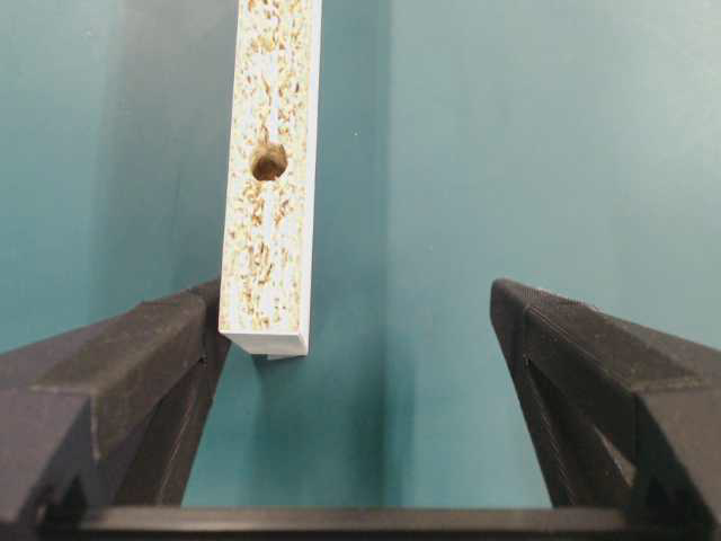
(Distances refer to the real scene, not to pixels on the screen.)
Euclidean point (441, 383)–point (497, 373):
1.5 cm
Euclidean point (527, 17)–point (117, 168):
12.1 cm
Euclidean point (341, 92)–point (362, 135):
1.3 cm
